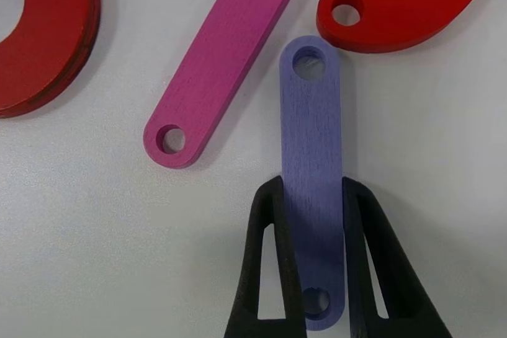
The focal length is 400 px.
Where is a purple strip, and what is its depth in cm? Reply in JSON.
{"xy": [310, 144], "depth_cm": 11.8}
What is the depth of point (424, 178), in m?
0.12
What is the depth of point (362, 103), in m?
0.12
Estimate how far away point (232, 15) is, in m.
0.12
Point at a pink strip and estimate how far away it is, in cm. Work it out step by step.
Pixel: (218, 69)
Edges: (186, 52), (241, 84)
Size in the image = √((241 - 186)² + (84 - 52)²) = 64 px
Actual size ≈ 1.9 cm
Distance from the camera = focal length × actual size / size in the image = 400 × 1.9 / 64 = 11.9 cm
